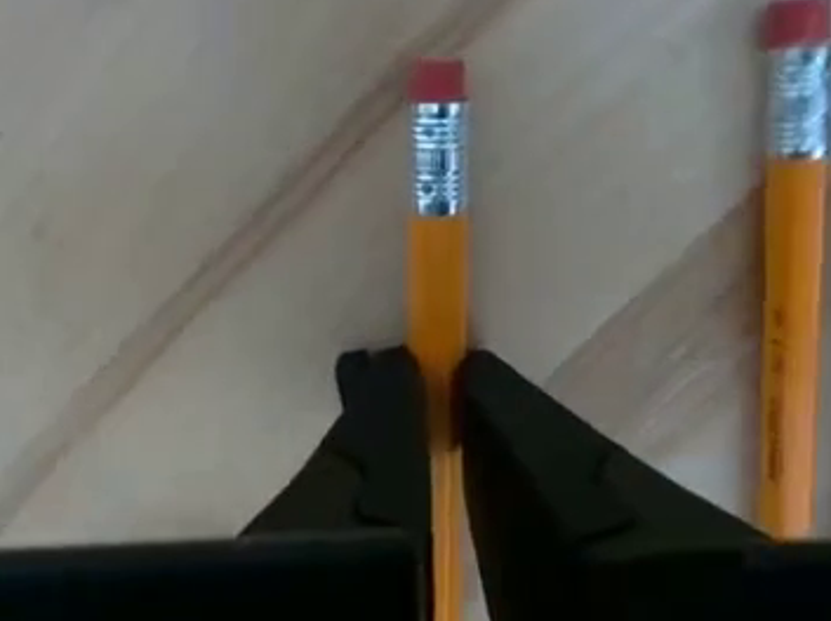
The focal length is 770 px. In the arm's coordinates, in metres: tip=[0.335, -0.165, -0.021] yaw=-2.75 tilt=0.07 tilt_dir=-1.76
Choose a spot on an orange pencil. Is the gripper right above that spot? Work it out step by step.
Orange pencil: at (434, 259)
Spot straight below the gripper: (441, 376)
Error right in the image ≈ -0.002 m
Error up in the image ≈ 0.020 m
Image right, in the arm's axes = (cos(yaw), sin(yaw)) = (cos(-2.75), sin(-2.75)) = (-0.924, -0.382)
Image up, in the arm's axes = (-sin(yaw), cos(yaw)) = (0.382, -0.924)
Move = error right * image right + error up * image up = -0.002 * (-0.924, -0.382) + 0.020 * (0.382, -0.924) = (0.009, -0.018) m
Goal = tip + move = (0.335, -0.165) + (0.009, -0.018) = (0.344, -0.183) m
Length of the move = sqrt(0.009^2 + (-0.018)^2) = 0.02012 m
Lined up (within 0.02 m)? 0.02012 >= 0.02, so no
